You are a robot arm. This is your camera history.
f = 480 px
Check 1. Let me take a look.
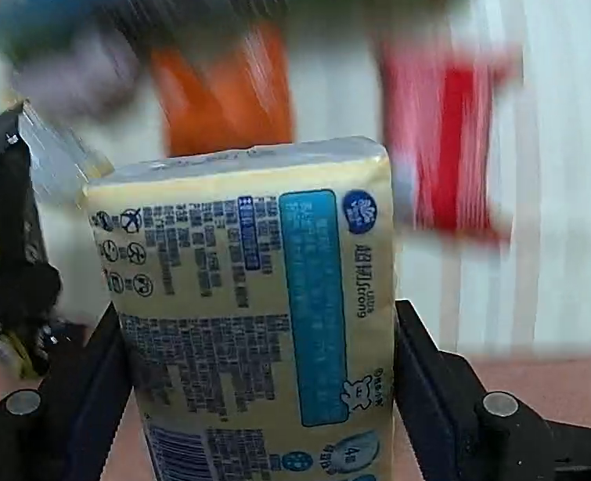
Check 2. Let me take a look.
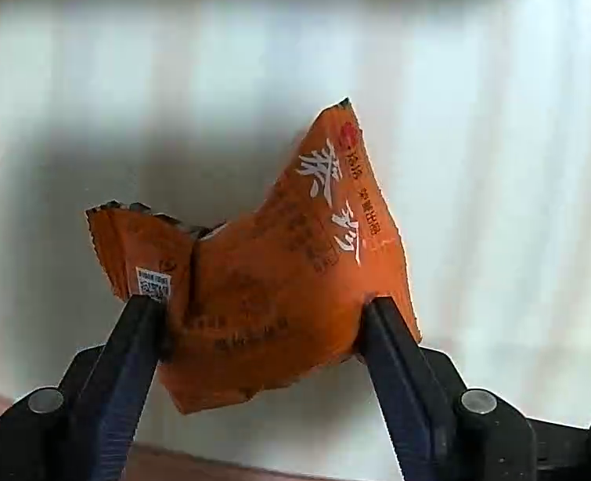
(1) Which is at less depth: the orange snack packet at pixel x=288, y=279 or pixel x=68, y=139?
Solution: the orange snack packet at pixel x=288, y=279
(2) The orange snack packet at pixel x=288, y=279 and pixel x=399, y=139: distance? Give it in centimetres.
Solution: 6.0 cm
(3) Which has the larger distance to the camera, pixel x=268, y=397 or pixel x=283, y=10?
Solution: pixel x=268, y=397
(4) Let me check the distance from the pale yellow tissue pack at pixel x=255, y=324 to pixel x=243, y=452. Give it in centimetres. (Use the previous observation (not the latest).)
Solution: 3.4 cm
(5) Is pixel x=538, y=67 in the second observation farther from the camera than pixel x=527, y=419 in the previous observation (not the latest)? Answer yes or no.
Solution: yes
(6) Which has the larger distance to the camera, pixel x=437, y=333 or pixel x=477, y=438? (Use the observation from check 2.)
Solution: pixel x=437, y=333
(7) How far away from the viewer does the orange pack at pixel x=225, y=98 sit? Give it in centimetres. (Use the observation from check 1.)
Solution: 28.1 cm
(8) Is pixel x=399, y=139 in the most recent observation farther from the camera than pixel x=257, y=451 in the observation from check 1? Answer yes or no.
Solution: yes
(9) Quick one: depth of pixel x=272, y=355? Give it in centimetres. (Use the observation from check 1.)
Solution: 9.5 cm
